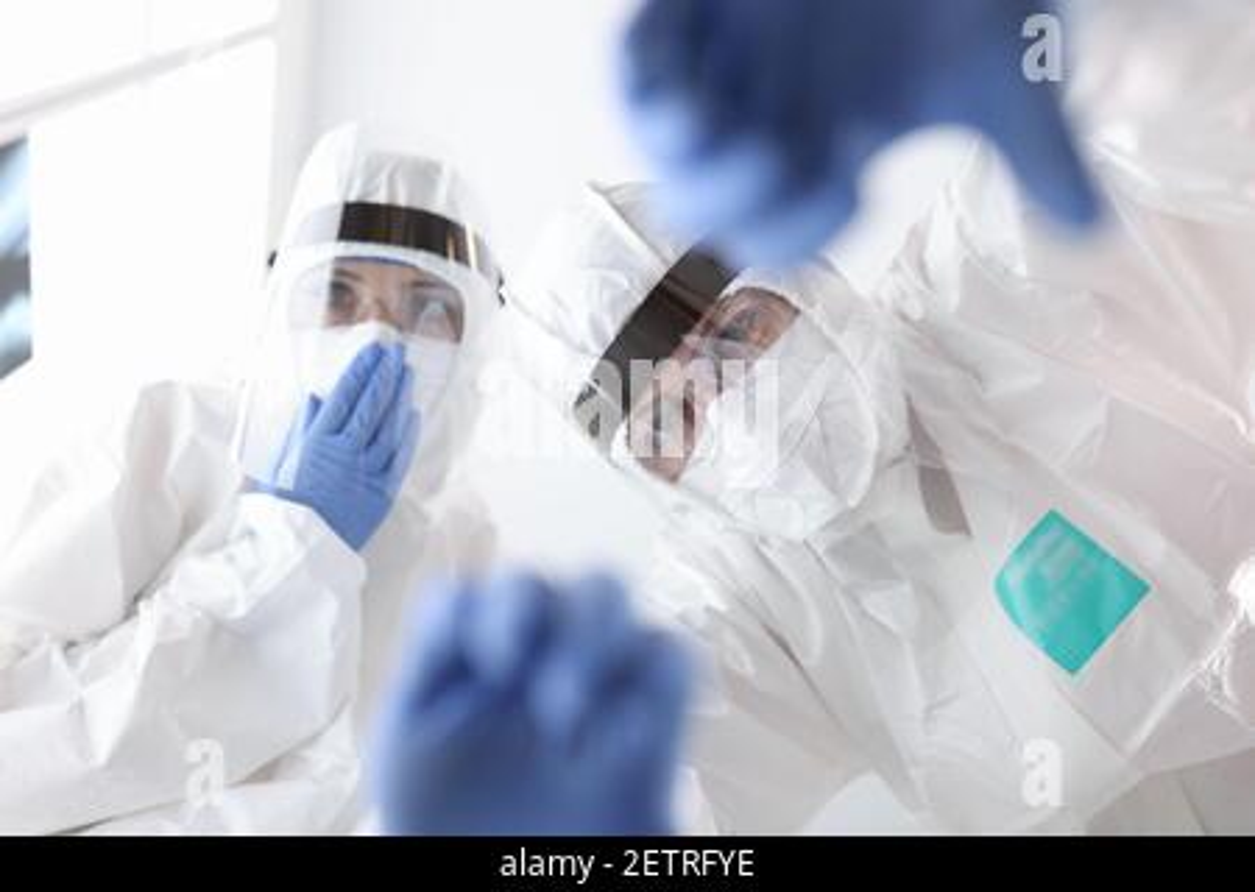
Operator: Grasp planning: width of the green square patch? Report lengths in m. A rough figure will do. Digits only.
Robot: 0.1
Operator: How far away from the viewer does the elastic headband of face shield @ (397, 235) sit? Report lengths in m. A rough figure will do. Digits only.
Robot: 1.6
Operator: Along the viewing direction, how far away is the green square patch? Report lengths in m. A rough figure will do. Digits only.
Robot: 1.6
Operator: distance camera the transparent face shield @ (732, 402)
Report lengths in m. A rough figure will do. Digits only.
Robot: 1.6
